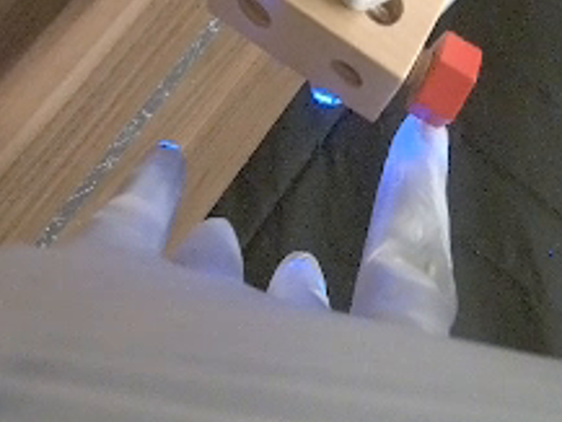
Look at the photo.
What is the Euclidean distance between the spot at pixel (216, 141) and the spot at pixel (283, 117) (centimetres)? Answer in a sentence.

The vector from the spot at pixel (216, 141) to the spot at pixel (283, 117) has a length of 15 centimetres.

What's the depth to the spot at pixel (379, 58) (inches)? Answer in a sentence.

In this image, the depth of the spot at pixel (379, 58) is roughly 6 inches.

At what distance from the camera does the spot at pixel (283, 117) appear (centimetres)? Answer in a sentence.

The camera is separated from the spot at pixel (283, 117) by 64 centimetres.

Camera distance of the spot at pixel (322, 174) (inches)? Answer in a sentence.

The camera is separated from the spot at pixel (322, 174) by 25 inches.

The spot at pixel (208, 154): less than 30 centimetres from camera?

No

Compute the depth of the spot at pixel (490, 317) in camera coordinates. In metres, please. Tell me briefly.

The spot at pixel (490, 317) sits 0.59 metres from the camera.

